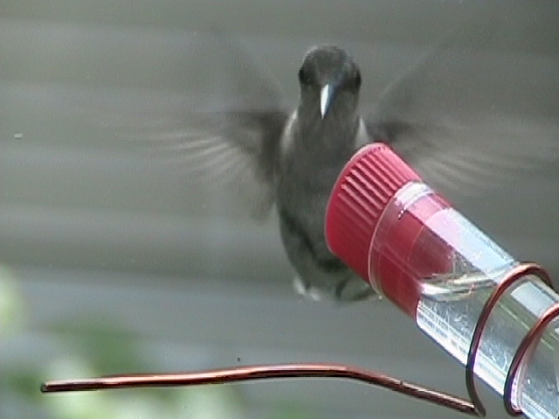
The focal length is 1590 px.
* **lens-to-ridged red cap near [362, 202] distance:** 31.7 cm
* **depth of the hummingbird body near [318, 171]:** 39.6 cm
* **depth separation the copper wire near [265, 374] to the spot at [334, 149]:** 7.1 cm
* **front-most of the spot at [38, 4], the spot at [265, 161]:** the spot at [265, 161]
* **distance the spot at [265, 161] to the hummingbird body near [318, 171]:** 1.5 cm
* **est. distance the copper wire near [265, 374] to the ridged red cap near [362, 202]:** 4.1 cm
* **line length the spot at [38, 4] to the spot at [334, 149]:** 17.6 cm
